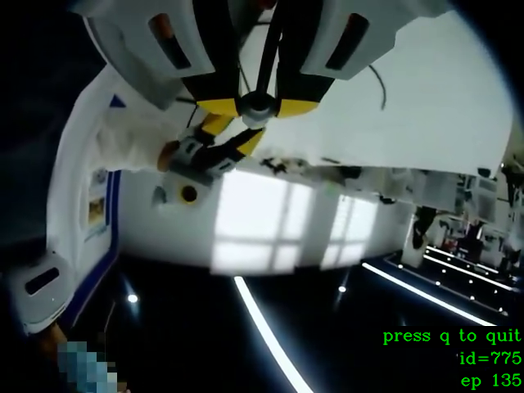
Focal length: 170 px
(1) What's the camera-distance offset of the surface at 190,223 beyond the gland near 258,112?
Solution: Around 240 cm.
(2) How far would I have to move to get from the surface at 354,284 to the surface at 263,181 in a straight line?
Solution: Around 321 cm.
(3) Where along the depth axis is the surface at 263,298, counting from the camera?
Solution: Around 268 cm.
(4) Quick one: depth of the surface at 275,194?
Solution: Around 284 cm.
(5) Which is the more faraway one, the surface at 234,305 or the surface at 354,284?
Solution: The surface at 354,284.
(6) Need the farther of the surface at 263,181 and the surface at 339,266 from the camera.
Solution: The surface at 339,266.
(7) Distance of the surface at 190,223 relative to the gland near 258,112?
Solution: Around 267 cm.
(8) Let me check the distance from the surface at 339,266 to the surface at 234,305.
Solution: Around 259 cm.
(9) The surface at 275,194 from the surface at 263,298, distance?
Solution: Around 185 cm.
